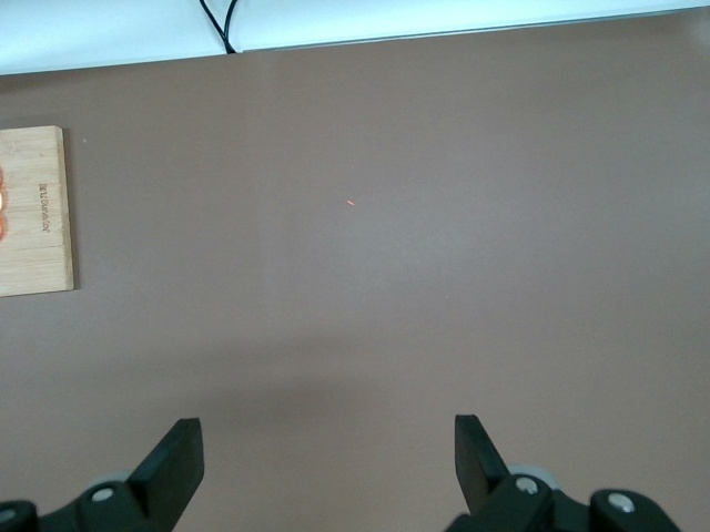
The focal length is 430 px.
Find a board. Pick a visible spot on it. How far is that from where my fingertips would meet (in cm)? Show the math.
Where the fingertips would meet: at (329, 423), depth ≈ 16.4 cm
Board: at (36, 238), depth ≈ 60.8 cm
Forward = object depth - fingertip depth = 60.8 - 16.4 = 44.4 cm
Right of the fingertips ≈ -45.0 cm
Down from the fingertips ≈ -10.1 cm
Total distance = √(forward² + right² + down²) = √(44.4² + (-45.0)² + (-10.1)²) = 64.0 cm
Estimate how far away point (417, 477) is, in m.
0.609
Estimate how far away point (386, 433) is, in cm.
61.2
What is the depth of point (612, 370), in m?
0.617
